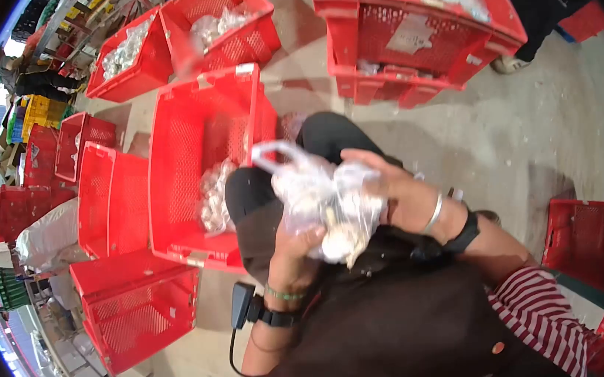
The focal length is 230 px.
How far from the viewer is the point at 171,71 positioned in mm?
1017

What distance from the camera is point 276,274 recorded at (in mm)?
285

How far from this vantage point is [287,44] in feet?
2.93

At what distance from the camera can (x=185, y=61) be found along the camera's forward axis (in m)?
0.86

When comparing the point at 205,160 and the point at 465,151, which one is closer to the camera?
the point at 465,151

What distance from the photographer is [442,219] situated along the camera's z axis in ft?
0.78

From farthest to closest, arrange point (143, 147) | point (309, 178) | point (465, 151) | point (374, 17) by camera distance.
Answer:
point (143, 147) > point (465, 151) > point (374, 17) > point (309, 178)

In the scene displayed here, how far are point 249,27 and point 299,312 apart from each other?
848mm

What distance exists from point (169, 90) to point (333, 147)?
0.68 m

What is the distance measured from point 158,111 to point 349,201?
0.76 meters

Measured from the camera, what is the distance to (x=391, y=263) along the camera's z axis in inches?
12.45

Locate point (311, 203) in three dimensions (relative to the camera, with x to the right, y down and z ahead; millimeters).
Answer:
(11, 18, 268)

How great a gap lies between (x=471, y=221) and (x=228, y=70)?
73.5 centimetres

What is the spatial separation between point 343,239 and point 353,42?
0.46m

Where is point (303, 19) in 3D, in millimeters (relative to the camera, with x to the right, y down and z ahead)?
(-1, -803, 859)

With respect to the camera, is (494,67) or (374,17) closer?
(374,17)

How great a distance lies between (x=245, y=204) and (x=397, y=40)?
50.8cm

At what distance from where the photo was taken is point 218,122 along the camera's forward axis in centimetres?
94.8

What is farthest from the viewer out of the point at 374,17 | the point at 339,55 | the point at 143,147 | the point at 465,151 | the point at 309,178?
the point at 143,147

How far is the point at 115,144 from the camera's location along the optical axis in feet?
3.44

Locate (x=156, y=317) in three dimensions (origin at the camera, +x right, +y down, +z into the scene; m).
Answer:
(-0.788, 0.680, 0.880)

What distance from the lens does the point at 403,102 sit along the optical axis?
0.80 metres

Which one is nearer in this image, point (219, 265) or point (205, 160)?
point (219, 265)
